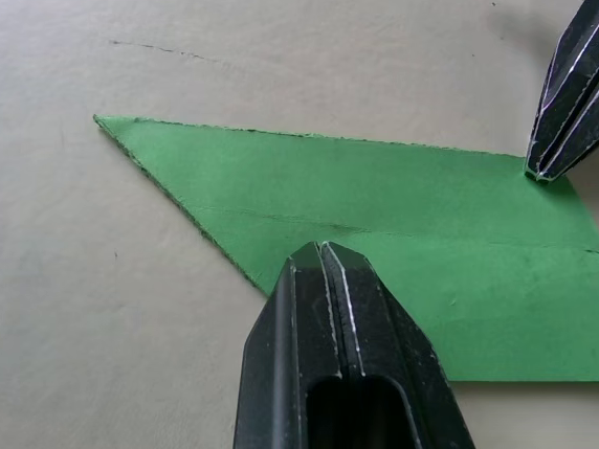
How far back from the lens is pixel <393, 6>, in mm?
169mm.

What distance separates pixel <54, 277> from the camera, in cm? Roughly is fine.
9cm.

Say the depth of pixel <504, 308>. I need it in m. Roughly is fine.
0.10m.

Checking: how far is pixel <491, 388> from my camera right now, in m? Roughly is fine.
0.09m.

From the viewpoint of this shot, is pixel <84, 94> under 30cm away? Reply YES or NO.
YES.

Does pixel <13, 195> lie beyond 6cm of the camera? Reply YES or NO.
YES.

